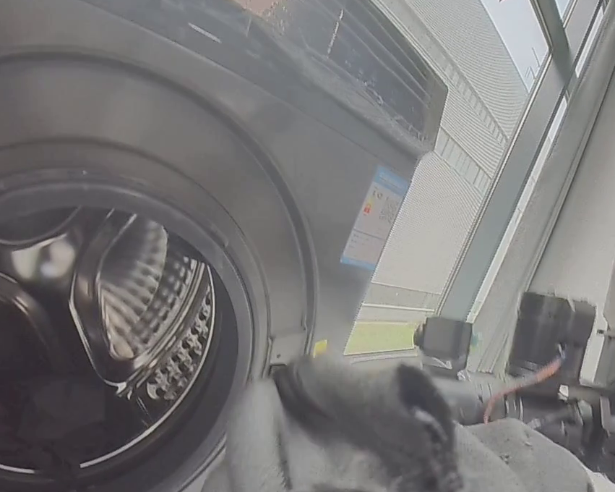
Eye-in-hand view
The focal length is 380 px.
Camera-wise, the spot at (226, 242) or the spot at (478, 231), which is closer?
the spot at (226, 242)

Need the farther of the spot at (304, 66) and the spot at (491, 281) from the camera.
the spot at (491, 281)

distance camera the spot at (152, 256)
Report lengths in m. No need to be exact.
about 0.6 meters

how far is it the spot at (478, 231) to the spot at (226, 242)
Report lengths in m. No need to be exact.
about 1.9 meters

Estimate how far from the lens the spot at (562, 29) is. Report lengths in m. No need to be exact.
about 1.6 meters

Need depth of the spot at (534, 283) from the camera. Report lengths in m. No need to be exact.
about 2.0 meters

